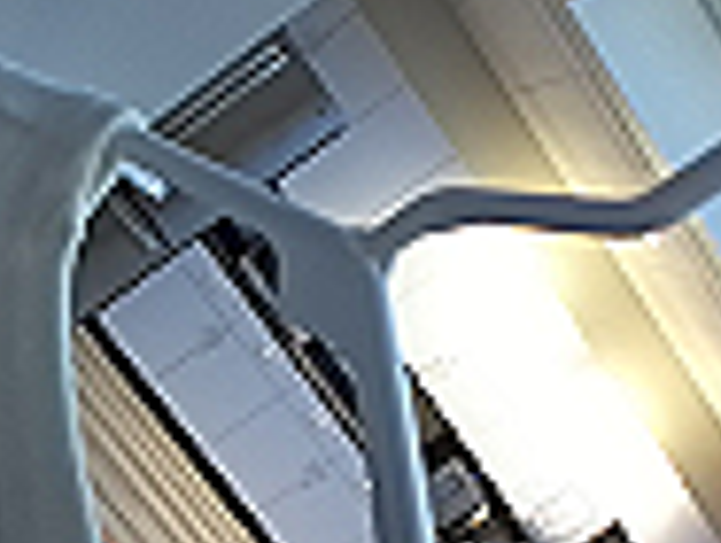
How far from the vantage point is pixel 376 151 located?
3.752 metres

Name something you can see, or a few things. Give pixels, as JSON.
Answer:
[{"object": "thin white hanger", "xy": [383, 345]}]

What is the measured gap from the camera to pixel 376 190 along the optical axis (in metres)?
3.774

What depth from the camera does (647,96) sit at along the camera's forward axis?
10.406ft

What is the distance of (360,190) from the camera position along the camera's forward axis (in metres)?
3.754

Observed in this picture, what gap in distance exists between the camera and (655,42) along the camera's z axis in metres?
3.155
